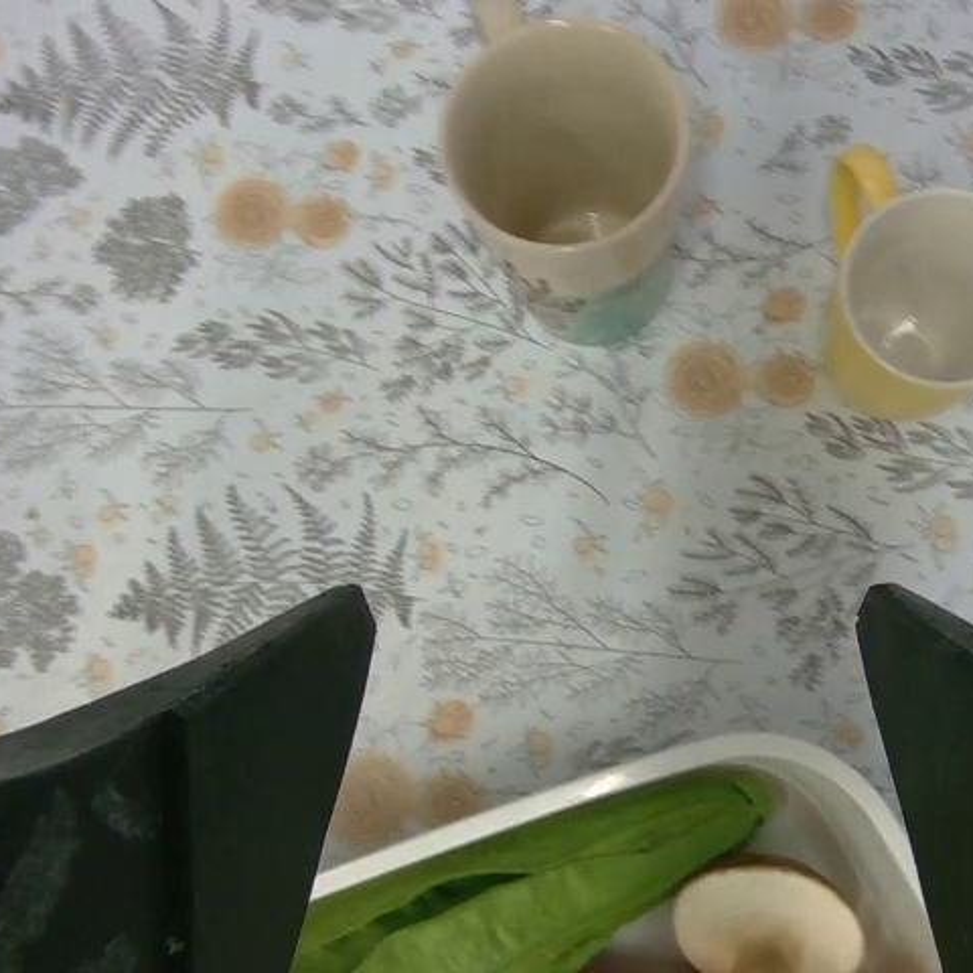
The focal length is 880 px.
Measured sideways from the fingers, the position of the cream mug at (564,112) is 22 millimeters to the left.
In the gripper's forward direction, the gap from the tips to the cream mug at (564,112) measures 276 millimeters.
